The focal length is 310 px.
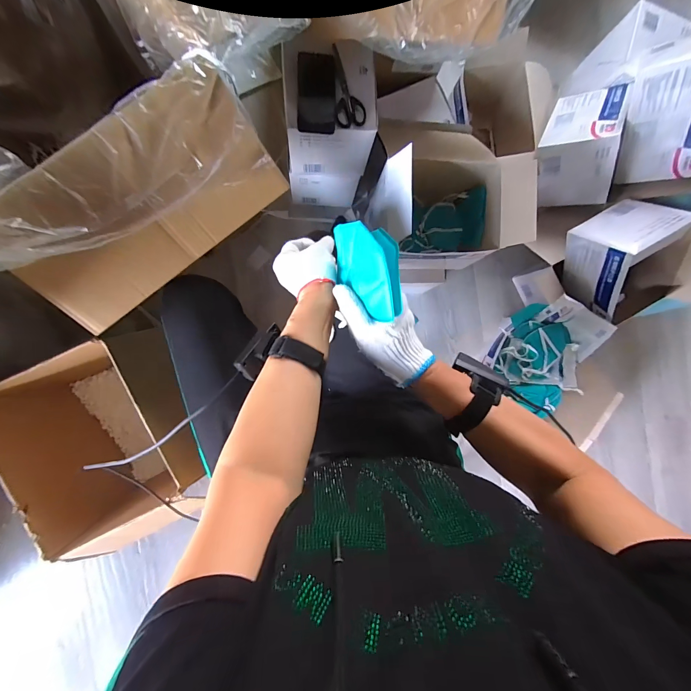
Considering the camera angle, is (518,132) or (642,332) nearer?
(518,132)

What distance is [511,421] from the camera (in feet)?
1.06

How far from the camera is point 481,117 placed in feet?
3.47

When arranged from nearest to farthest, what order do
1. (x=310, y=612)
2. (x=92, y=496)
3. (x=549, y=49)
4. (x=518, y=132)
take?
(x=310, y=612), (x=92, y=496), (x=518, y=132), (x=549, y=49)

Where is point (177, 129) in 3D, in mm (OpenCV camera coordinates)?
(-234, -301, 427)

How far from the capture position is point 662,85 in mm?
720

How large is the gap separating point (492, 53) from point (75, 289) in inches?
50.66

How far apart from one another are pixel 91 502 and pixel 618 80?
1760mm

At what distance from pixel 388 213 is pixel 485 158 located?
0.902ft

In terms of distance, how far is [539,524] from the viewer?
0.701 feet

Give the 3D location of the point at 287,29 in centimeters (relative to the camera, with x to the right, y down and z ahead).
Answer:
(-8.0, -43.4, 42.1)

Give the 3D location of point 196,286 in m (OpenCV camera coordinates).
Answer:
(-0.250, -0.099, 0.516)

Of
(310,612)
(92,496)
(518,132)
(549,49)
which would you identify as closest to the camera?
(310,612)

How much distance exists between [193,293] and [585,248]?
98.6 centimetres

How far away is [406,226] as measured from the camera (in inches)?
24.79

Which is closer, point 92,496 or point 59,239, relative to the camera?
point 59,239

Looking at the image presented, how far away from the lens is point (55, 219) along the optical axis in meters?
0.41

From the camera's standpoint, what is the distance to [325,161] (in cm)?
76.7

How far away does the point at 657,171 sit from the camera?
0.83 metres

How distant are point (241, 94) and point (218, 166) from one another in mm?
771

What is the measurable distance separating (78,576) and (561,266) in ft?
6.81

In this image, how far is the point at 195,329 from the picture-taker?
518 millimetres
